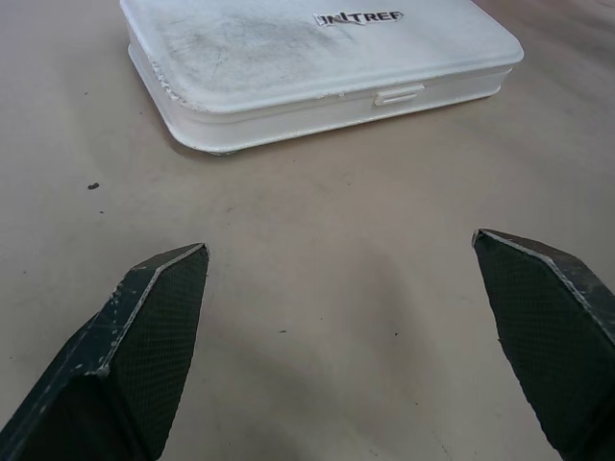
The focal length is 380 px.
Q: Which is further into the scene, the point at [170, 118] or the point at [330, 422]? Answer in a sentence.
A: The point at [170, 118] is further.
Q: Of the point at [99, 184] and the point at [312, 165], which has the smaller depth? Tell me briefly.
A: Going with the point at [99, 184].
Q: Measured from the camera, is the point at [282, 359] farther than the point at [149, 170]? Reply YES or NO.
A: NO
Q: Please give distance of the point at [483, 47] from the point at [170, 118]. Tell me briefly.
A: Best guess: 0.158 m.
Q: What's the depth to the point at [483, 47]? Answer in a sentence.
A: It's roughly 0.191 m from the lens.
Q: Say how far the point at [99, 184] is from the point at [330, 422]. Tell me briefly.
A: roughly 0.109 m
